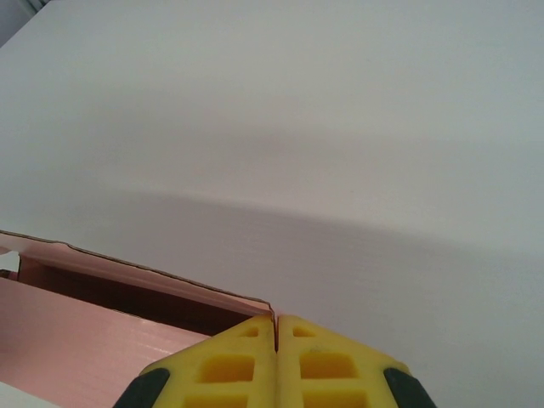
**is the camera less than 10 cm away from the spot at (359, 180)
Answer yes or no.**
No.

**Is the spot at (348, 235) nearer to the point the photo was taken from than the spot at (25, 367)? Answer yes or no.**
No.

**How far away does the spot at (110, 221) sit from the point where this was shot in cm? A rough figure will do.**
About 30 cm.

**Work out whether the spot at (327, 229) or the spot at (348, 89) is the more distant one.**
The spot at (348, 89).

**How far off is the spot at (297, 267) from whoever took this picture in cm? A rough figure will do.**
About 24 cm.

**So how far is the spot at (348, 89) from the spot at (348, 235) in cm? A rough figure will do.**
About 16 cm.

